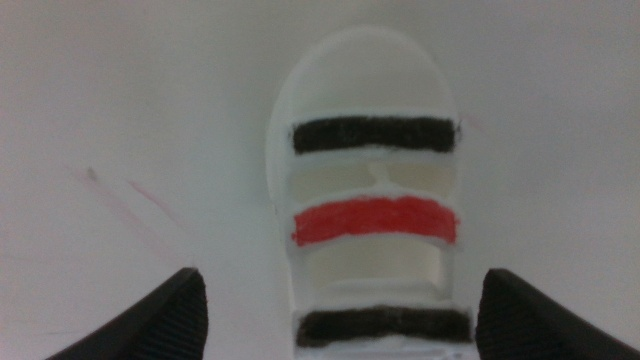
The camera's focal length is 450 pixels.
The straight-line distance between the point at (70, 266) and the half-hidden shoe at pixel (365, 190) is 11.3 centimeters.
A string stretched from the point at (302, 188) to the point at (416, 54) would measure 6.1 centimeters.
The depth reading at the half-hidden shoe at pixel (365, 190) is 12.3 centimeters.
